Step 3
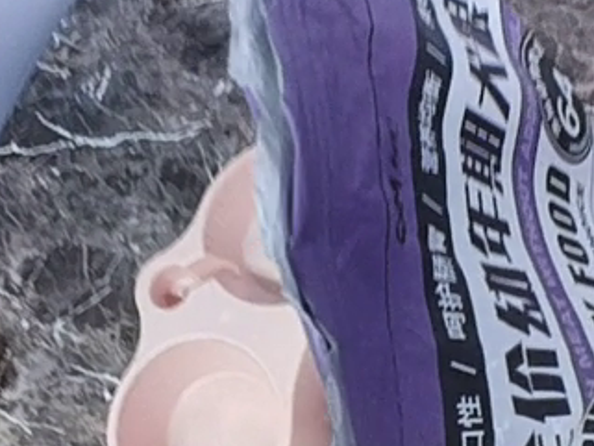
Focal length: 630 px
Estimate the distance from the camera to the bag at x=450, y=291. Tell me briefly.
Looks like 18.0cm.
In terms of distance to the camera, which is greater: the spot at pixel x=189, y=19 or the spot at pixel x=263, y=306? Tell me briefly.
The spot at pixel x=189, y=19, I'd say.
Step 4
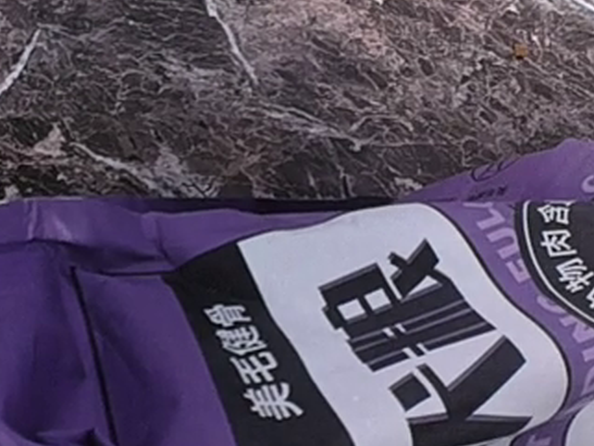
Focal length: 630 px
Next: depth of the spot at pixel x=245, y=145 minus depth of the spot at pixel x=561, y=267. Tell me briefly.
By about 15.4cm.
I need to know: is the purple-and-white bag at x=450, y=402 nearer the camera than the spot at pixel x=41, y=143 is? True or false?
true
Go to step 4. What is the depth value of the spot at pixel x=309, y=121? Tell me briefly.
The camera is 29.0cm from the spot at pixel x=309, y=121.
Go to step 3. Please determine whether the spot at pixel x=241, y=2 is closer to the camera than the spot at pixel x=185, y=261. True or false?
true
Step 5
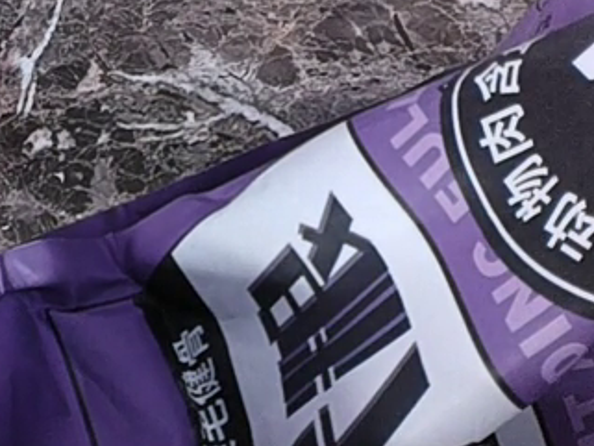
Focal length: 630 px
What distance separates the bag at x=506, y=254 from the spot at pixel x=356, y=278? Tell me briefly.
Roughly 2.3cm in a straight line.
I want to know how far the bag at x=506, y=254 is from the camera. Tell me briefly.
The depth is 7.7cm.
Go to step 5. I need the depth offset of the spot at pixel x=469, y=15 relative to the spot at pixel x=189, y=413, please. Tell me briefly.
11.7cm.
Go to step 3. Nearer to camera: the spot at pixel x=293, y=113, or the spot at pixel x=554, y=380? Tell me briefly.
It's the spot at pixel x=293, y=113.
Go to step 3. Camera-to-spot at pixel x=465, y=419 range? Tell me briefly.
16.1cm, roughly.
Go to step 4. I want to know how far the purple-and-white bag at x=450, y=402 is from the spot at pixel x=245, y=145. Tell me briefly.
About 19.7cm.
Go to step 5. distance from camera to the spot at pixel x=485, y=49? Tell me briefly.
It's roughly 21.6cm from the lens.
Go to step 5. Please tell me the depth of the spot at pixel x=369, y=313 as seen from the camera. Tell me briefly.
I'd estimate 8.9cm.
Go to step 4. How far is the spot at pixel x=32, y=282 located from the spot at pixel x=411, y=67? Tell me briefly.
About 24.8cm, straight-line.
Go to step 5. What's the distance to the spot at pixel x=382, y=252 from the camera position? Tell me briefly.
It's 8.9cm away.
